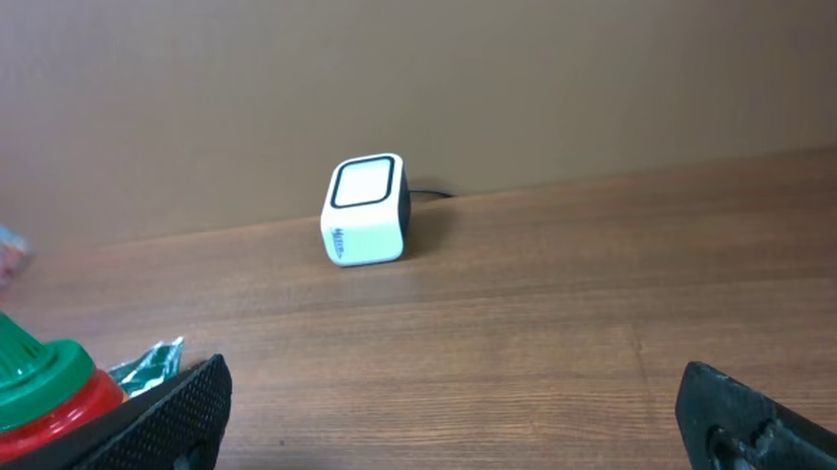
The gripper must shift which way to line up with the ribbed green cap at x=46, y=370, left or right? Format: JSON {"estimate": "left"}
